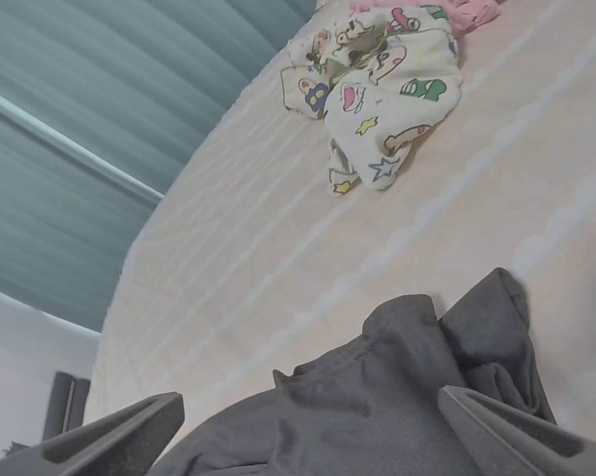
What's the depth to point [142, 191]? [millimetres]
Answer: 1578 millimetres
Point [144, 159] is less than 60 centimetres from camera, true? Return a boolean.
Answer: false
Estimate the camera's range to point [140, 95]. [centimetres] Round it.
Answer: 128 centimetres
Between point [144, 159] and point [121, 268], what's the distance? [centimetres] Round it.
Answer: 90 centimetres
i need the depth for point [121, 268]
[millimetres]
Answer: 1885 millimetres
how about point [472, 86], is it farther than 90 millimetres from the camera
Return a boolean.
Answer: true
